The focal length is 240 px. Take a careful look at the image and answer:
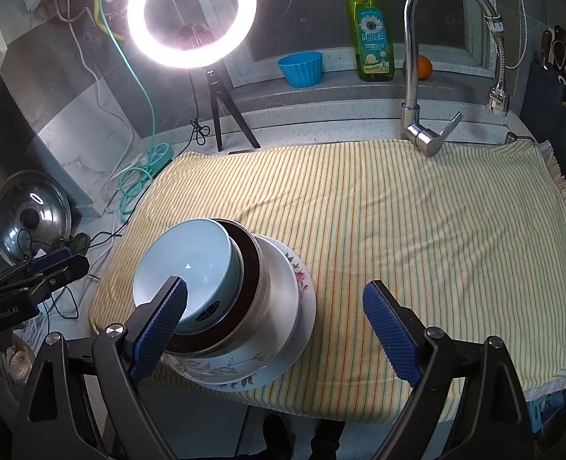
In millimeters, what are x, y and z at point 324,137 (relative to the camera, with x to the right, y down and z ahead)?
(93, -204, 512)

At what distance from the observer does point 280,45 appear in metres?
0.519

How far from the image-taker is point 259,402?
23.4cm

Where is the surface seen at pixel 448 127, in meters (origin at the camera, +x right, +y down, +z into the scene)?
(0.278, -0.164, 0.310)

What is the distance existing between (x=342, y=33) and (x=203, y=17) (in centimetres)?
35.0

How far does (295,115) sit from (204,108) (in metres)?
0.253

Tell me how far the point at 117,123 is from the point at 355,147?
716 millimetres

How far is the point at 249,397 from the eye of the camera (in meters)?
0.232

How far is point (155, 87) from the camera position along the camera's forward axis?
1.764ft

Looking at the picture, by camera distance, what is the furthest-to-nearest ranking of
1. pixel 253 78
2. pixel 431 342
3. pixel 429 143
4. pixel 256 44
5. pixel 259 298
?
pixel 253 78 → pixel 256 44 → pixel 429 143 → pixel 259 298 → pixel 431 342

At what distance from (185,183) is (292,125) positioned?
29.7cm

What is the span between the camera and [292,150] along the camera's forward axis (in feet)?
1.508

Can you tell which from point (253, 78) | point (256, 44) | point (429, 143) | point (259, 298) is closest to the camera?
point (259, 298)

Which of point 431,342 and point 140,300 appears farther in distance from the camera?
point 140,300

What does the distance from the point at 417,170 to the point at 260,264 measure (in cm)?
30.5

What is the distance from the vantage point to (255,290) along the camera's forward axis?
0.189 metres

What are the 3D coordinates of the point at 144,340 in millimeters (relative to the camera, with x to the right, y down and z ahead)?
(-47, 39, 69)

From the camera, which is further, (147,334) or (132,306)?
(132,306)

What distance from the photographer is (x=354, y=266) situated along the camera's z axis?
0.293m

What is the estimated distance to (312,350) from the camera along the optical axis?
9.68 inches

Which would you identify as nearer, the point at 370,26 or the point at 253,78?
the point at 370,26

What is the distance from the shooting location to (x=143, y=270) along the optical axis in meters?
0.212

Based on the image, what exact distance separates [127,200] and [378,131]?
66.4 centimetres
